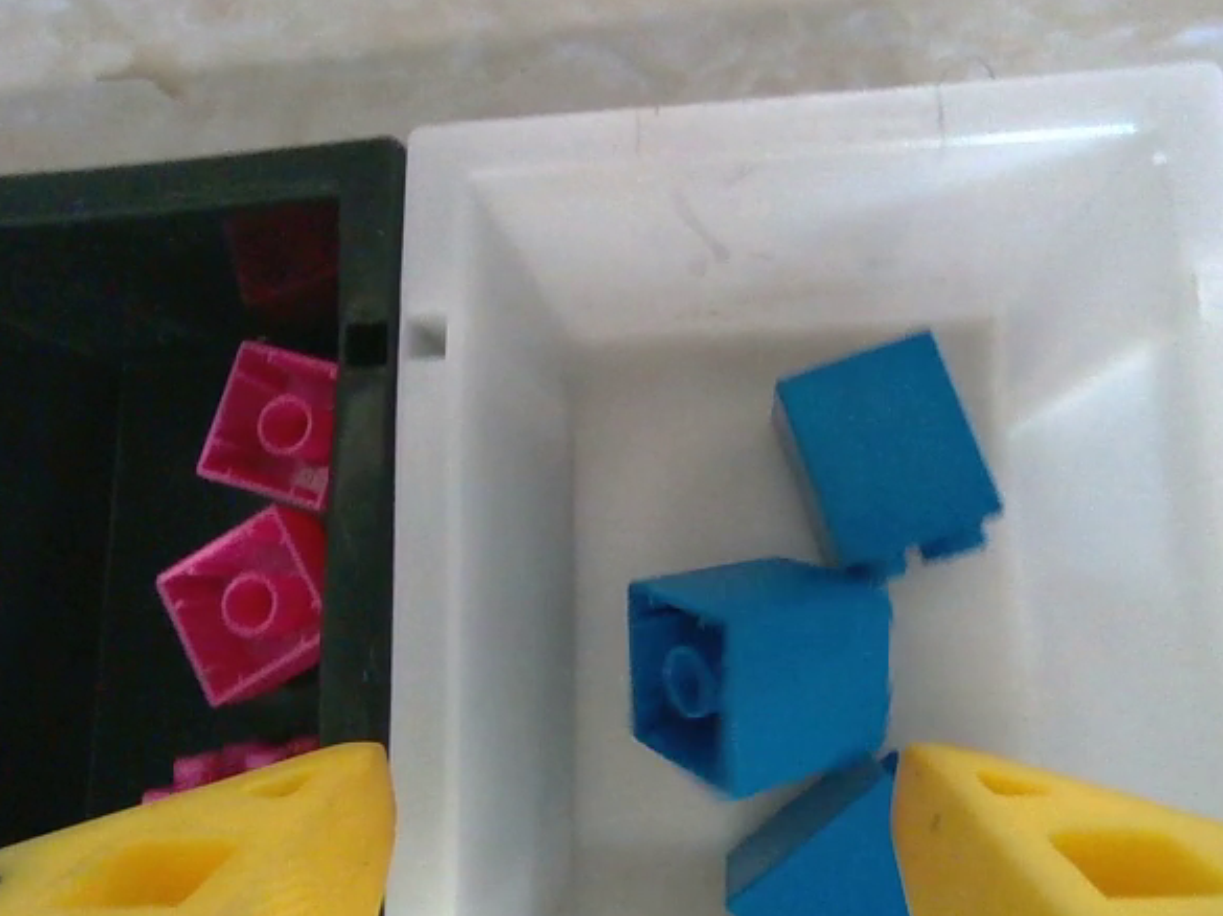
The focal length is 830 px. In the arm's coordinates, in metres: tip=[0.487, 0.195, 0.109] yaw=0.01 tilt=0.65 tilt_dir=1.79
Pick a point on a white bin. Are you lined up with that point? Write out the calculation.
White bin: pixel (621, 272)
Going straight down, the gripper lands at: (694, 724)
Gap right in the image ≈ -0.011 m
Gap up in the image ≈ 0.085 m
Image right, in the arm's axes = (cos(yaw), sin(yaw)) = (cos(0.01), sin(0.01)) = (1.000, 0.010)
Image up, in the arm's axes = (-sin(yaw), cos(yaw)) = (-0.010, 1.000)
Move = gap right × image right + gap up × image up = -0.011 × (1.000, 0.010) + 0.085 × (-0.010, 1.000) = (-0.012, 0.085) m
Target = tip + move = (0.487, 0.195) + (-0.012, 0.085) = (0.475, 0.280) m
Distance to move = √((-0.012)² + 0.085²) = 0.086 m
Lined up (within 0.02 m)? 0.086 ≥ 0.02, so no
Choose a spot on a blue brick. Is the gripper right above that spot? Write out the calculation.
Blue brick: pixel (816, 896)
Going straight down, the gripper lands at: (694, 724)
Gap right in the image ≈ 0.021 m
Gap up in the image ≈ -0.029 m
Image right, in the arm's axes = (cos(yaw), sin(yaw)) = (cos(0.01), sin(0.01)) = (1.000, 0.010)
Image up, in the arm's axes = (-sin(yaw), cos(yaw)) = (-0.010, 1.000)
Move = gap right × image right + gap up × image up = 0.021 × (1.000, 0.010) + (-0.029) × (-0.010, 1.000) = (0.021, -0.029) m
Target = tip + move = (0.487, 0.195) + (0.021, -0.029) = (0.508, 0.166) m
Distance to move = √(0.021² + (-0.029)²) = 0.036 m
Lined up (within 0.02 m)? 0.036 ≥ 0.02, so no
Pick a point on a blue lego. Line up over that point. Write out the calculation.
Blue lego: pixel (755, 655)
Going straight down, the gripper lands at: (694, 724)
Gap right in the image ≈ 0.012 m
Gap up in the image ≈ 0.013 m
Image right, in the arm's axes = (cos(yaw), sin(yaw)) = (cos(0.01), sin(0.01)) = (1.000, 0.010)
Image up, in the arm's axes = (-sin(yaw), cos(yaw)) = (-0.010, 1.000)
Move = gap right × image right + gap up × image up = 0.012 × (1.000, 0.010) + 0.013 × (-0.010, 1.000) = (0.012, 0.013) m
Target = tip + move = (0.487, 0.195) + (0.012, 0.013) = (0.499, 0.208) m
Distance to move = √(0.012² + 0.013²) = 0.018 m
Lined up already (within 0.02 m)? 0.018 < 0.02, so yes
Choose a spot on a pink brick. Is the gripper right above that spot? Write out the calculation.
Pink brick: pixel (245, 597)
Going straight down, the gripper lands at: (694, 724)
Gap right in the image ≈ -0.099 m
Gap up in the image ≈ 0.025 m
Image right, in the arm's axes = (cos(yaw), sin(yaw)) = (cos(0.01), sin(0.01)) = (1.000, 0.010)
Image up, in the arm's axes = (-sin(yaw), cos(yaw)) = (-0.010, 1.000)
Move = gap right × image right + gap up × image up = -0.099 × (1.000, 0.010) + 0.025 × (-0.010, 1.000) = (-0.099, 0.024) m
Target = tip + move = (0.487, 0.195) + (-0.099, 0.024) = (0.388, 0.219) m
Distance to move = √((-0.099)² + 0.024²) = 0.102 m
Lined up (within 0.02 m)? 0.102 ≥ 0.02, so no
